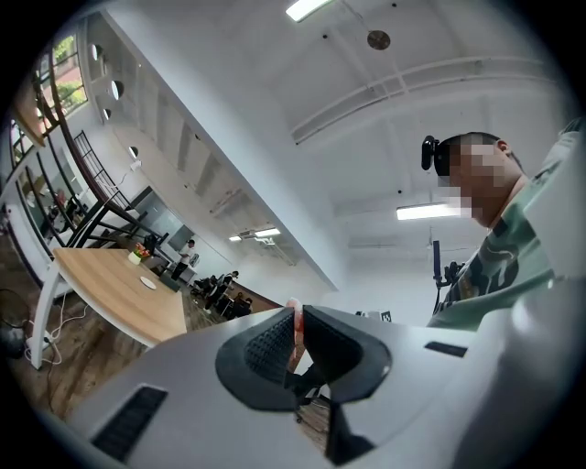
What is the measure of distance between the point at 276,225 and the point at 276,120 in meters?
1.71

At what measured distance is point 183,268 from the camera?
138.84 inches

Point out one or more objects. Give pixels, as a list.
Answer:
- plate (149,283)
- small pink shrimp (296,323)

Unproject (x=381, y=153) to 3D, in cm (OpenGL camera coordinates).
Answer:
(126.4, 125.7, -166.8)

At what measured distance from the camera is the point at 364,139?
5.400 ft

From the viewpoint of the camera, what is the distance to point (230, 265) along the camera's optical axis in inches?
263.61

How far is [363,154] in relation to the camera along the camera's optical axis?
181.1 cm

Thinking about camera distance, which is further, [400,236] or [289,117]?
[400,236]

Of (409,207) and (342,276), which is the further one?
(342,276)

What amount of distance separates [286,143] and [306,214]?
1.20m

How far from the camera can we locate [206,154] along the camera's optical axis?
3.52 metres

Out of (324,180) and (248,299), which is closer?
(324,180)

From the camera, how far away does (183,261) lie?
3464 millimetres

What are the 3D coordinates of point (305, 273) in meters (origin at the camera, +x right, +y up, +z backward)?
(0.290, -1.048, -4.053)

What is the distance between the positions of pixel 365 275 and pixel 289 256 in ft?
8.14

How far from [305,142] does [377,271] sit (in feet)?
9.48

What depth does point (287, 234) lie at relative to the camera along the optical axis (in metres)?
1.99

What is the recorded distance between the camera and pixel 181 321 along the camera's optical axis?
2.349 ft
